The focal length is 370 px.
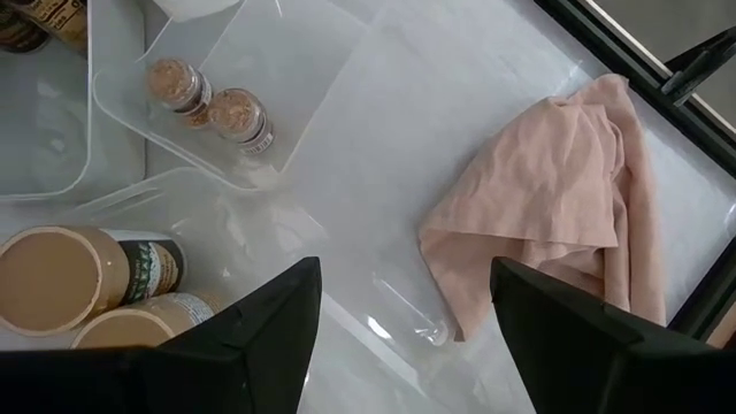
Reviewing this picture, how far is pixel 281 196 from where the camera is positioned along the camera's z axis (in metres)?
0.321

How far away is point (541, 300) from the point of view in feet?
0.259

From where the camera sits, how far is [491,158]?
29.2 centimetres

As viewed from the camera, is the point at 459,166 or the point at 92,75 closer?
the point at 92,75

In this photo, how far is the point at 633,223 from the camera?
0.968ft

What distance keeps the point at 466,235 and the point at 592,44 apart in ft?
0.739

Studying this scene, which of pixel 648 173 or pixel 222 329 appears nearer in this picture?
pixel 222 329

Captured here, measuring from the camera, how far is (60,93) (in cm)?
31.5

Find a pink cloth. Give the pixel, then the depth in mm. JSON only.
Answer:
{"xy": [564, 197], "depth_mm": 274}

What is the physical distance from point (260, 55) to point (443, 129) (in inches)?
6.93

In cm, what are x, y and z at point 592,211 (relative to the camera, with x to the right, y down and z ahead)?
(16.1, 0.2, 27.5)

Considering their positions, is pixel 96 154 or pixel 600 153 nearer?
pixel 96 154

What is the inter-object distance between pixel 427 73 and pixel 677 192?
260mm

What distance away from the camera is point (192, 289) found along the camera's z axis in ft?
0.988

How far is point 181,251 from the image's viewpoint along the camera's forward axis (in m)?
0.296

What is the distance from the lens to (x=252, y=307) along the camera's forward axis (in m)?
0.073

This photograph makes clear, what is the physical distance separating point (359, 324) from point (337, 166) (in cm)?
13.7

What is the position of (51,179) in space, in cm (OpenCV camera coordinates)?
(-27.0, -2.3, 30.8)
